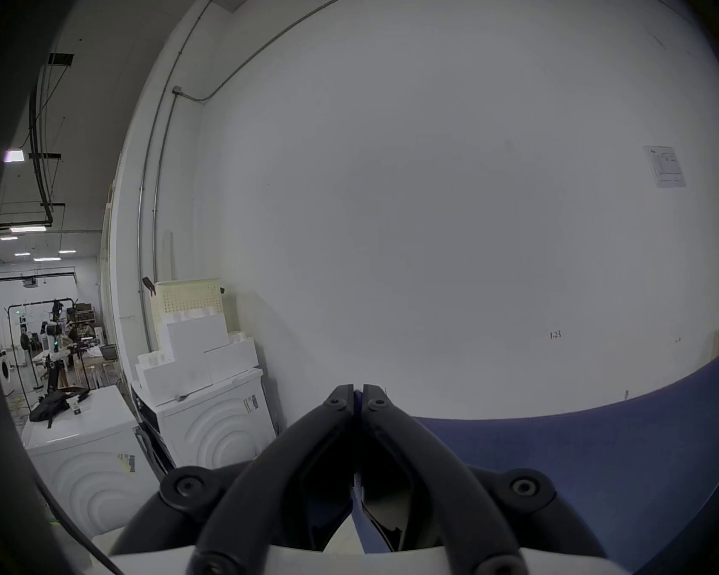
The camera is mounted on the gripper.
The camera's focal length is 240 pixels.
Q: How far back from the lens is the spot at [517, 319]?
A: 65.6 cm
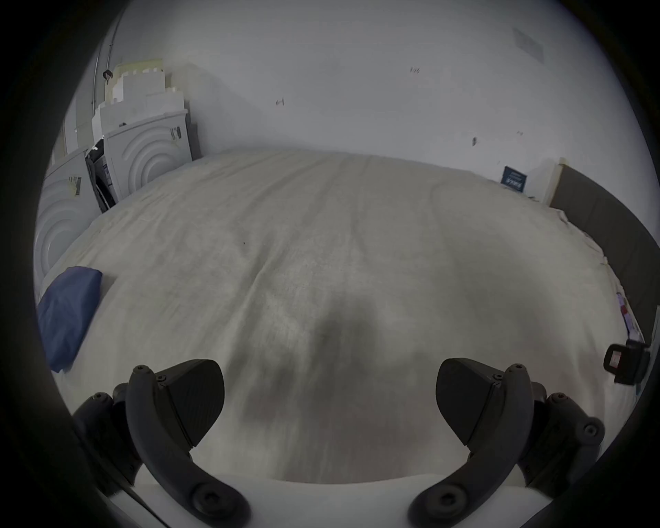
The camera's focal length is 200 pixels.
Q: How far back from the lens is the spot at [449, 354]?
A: 12.6 cm
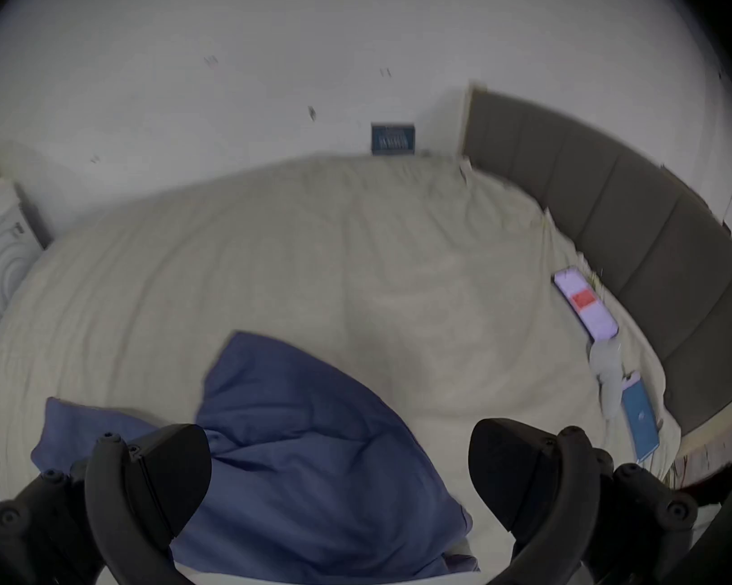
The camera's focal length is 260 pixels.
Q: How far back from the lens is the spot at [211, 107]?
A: 65.1 cm
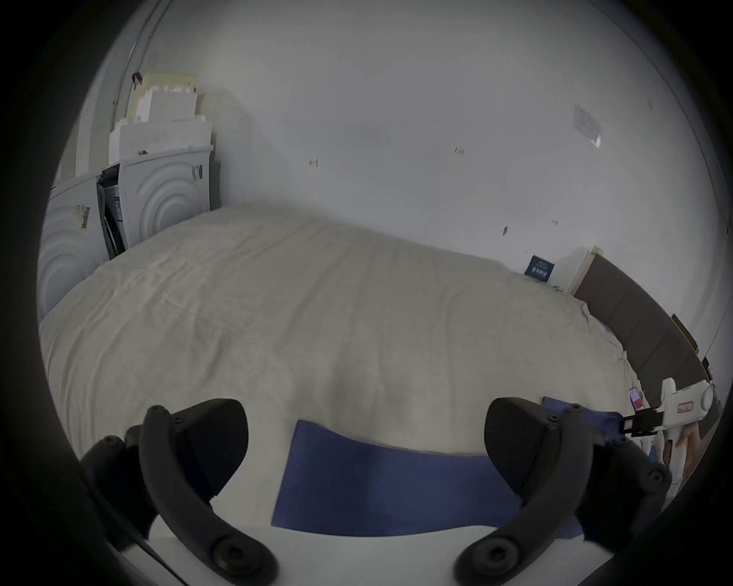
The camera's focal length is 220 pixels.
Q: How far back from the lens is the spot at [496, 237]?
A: 92.2 cm
